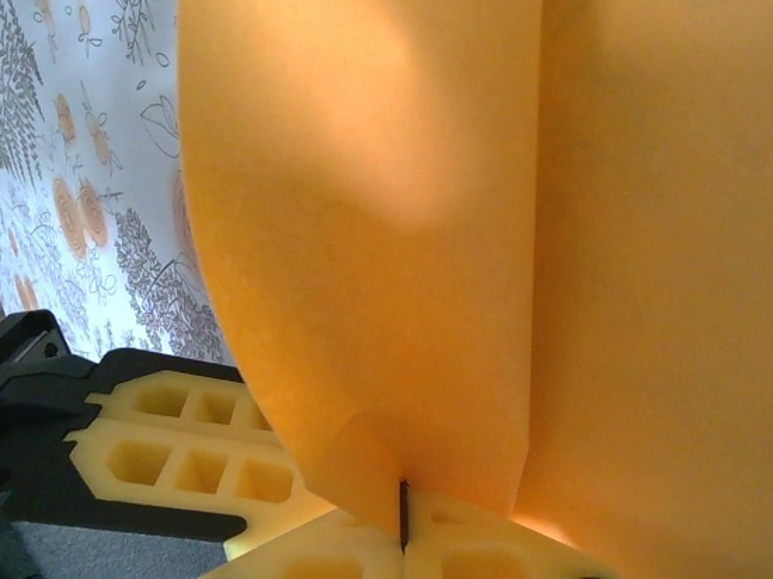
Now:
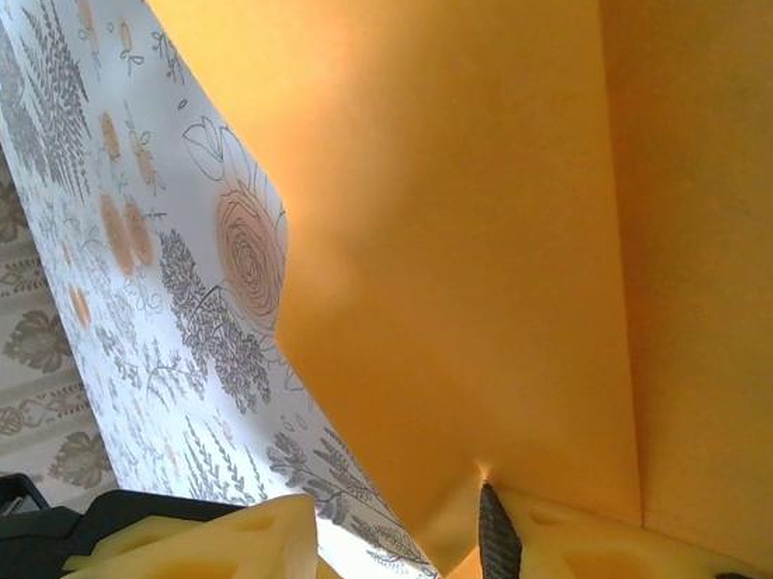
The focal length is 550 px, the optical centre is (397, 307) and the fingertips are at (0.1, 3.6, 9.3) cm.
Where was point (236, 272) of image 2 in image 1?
[191, 245]
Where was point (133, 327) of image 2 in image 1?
[85, 312]
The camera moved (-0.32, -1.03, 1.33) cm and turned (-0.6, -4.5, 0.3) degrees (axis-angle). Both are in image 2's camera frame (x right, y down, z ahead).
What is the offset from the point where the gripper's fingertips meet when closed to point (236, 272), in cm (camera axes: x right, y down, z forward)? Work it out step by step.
In image 1: (191, 245)
Lens distortion: small
Without the rotation = (191, 245) rotated by (0.6, 4.5, -0.3) degrees = (238, 242)
Disparity in y = 242 - 272 = -30 px
Pixels from centre = 242 - 307 = -65 px
Depth = (focal length * move down - pixels from centre * move ahead) / disparity = (550 * (-1.03) - (-65) * 1.33) / (-30) = (-566.5 - (-86.45)) / (-30) = -480.05 / (-30) = 16.0 cm
Right of the camera = (x - centre x) * depth / focal length = (236 - 397) * 16.0 / 550 = -4.7 cm
Down from the camera = (y - centre y) * depth / focal length = (272 - 307) * 16.0 / 550 = -1.0 cm
From the fingertips = (right, down, depth) - fingertips = (-4.7, -1.0, 16.0) - (0.1, 3.6, 9.3) = (-4.8, -4.6, 6.7) cm
Is that point where the fingertips would close? no
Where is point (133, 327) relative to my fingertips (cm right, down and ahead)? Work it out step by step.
In image 1: (85, 312)
Lens distortion: small
Without the rotation = (85, 312) rotated by (0.6, 4.5, -0.3) degrees = (140, 308)
Disparity in y = 308 - 327 = -19 px
Pixels from centre = 308 - 307 = 1 px
Depth = (focal length * move down - pixels from centre * move ahead) / disparity = (550 * (-1.03) - 1 * 1.33) / (-19) = (-566.5 - 1.33) / (-19) = -567.83 / (-19) = 29.9 cm
Right of the camera = (x - centre x) * depth / focal length = (133 - 397) * 29.9 / 550 = -14.4 cm
Down from the camera = (y - centre y) * depth / focal length = (327 - 307) * 29.9 / 550 = 1.1 cm
From the fingertips = (right, down, depth) - fingertips = (-14.4, 1.1, 29.9) - (0.1, 3.6, 9.3) = (-14.5, -2.5, 20.6) cm
Is that point where the fingertips would close? no
